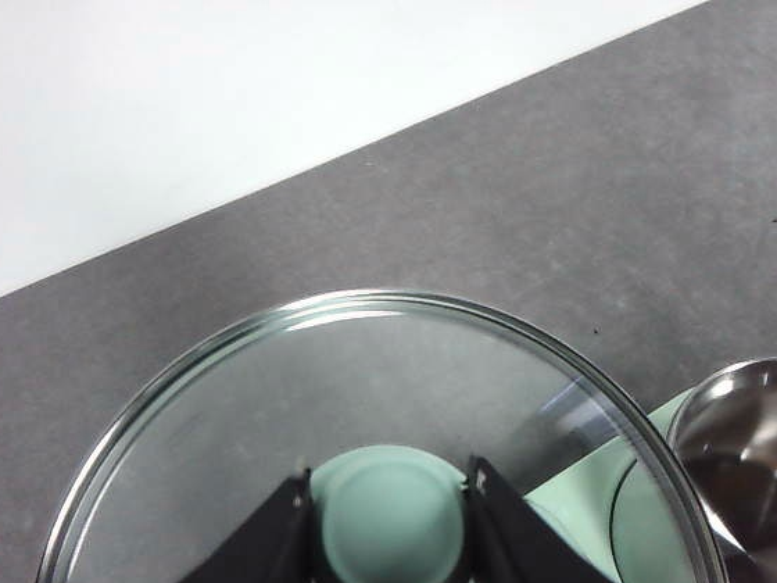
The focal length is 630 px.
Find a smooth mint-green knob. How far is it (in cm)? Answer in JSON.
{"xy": [390, 526], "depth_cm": 10.4}
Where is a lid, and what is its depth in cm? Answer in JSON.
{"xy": [319, 378], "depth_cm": 43.0}
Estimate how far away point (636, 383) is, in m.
0.49
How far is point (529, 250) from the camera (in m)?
0.56
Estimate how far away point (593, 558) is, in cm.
36.5
